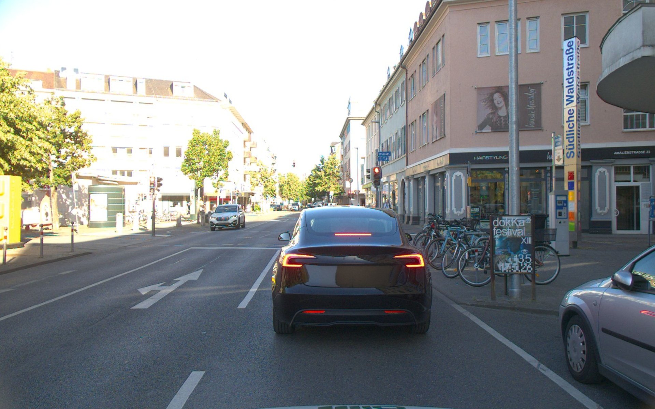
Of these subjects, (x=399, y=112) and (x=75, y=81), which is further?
(x=75, y=81)

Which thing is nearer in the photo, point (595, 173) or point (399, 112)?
point (595, 173)

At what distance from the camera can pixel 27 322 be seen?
7260 mm

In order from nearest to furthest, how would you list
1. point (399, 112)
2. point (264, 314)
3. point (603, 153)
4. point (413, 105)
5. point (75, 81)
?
1. point (264, 314)
2. point (603, 153)
3. point (413, 105)
4. point (399, 112)
5. point (75, 81)

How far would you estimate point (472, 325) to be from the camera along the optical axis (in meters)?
6.94

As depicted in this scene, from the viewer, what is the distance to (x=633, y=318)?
13.2 ft

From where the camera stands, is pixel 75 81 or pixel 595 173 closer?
pixel 595 173

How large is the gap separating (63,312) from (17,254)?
11.5 m

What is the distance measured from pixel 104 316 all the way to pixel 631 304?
634 centimetres

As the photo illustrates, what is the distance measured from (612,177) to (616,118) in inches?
101

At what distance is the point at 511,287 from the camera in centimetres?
966

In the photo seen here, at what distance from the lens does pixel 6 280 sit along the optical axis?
12.3m

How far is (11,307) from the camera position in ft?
28.2

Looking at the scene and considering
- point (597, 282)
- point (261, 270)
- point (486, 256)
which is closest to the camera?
point (597, 282)

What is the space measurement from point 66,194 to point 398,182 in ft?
82.1

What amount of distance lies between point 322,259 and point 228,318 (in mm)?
2222

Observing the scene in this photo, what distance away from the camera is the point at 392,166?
47.0m

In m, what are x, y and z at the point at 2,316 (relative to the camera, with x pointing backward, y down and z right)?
(-7.84, 1.56, -4.70)

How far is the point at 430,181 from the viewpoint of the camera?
3243 centimetres

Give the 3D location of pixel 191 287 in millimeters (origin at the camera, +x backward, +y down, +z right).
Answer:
(-9966, 1495, -2551)

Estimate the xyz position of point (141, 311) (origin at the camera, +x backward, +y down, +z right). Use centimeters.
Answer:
(-789, 150, -274)

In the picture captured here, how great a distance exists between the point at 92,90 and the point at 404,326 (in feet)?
268

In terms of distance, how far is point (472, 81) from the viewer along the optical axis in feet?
88.9
